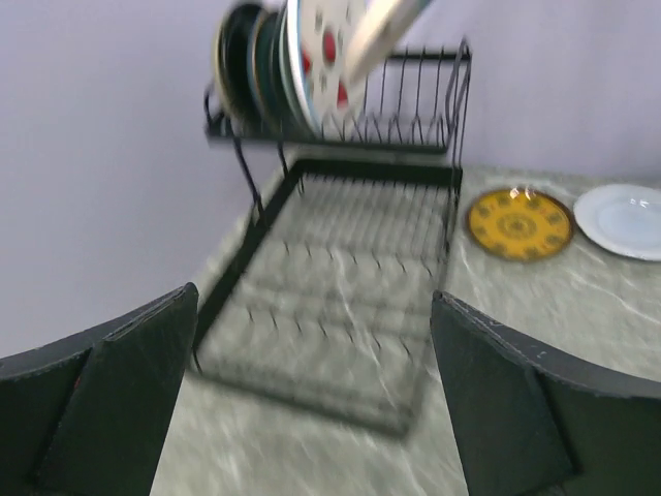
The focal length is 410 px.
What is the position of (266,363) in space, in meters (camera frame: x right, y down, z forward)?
(-0.077, 0.140, 0.504)

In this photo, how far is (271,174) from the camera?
0.79 meters

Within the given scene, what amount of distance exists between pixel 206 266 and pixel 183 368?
0.54 meters

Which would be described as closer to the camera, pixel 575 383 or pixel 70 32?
pixel 575 383

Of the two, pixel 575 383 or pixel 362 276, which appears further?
pixel 362 276

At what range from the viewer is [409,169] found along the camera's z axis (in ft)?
2.11

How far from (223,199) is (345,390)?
0.37 metres

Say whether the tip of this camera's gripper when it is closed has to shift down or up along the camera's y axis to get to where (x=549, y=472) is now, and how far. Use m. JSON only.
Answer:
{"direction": "down", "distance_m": 0.021}

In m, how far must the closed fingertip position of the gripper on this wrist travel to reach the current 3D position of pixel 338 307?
0.40

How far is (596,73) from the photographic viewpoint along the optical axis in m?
0.58

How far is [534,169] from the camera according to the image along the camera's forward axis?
27.10 inches

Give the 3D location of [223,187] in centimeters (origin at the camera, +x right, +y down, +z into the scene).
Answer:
(-17.4, -10.4, 66.7)

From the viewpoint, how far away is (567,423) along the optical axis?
64 mm

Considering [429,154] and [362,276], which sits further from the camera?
[362,276]

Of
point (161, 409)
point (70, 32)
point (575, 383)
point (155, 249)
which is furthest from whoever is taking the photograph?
point (155, 249)

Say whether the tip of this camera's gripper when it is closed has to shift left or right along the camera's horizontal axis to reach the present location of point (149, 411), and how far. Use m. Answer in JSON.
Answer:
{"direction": "left", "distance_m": 0.044}

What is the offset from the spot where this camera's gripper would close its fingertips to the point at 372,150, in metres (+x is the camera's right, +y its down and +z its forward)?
(0.047, -0.113, 0.235)

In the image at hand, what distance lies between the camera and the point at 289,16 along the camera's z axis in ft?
1.10

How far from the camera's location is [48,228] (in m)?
0.41

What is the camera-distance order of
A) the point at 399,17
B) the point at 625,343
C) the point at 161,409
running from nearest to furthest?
the point at 161,409 → the point at 399,17 → the point at 625,343

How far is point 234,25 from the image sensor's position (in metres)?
0.42

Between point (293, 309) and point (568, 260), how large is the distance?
38.3 centimetres

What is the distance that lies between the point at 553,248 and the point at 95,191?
591mm

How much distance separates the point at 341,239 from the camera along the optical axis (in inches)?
24.85

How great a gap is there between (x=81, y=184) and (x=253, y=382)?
0.30 m

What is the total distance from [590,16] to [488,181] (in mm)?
259

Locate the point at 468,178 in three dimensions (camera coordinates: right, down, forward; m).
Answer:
(0.241, -0.125, 0.698)
